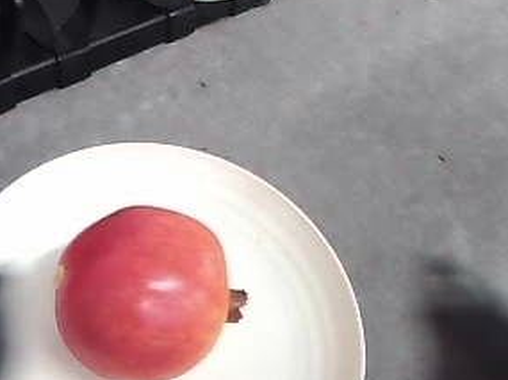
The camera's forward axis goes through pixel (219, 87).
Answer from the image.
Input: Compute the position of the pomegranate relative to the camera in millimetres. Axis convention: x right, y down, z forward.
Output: (-30, 91, 343)
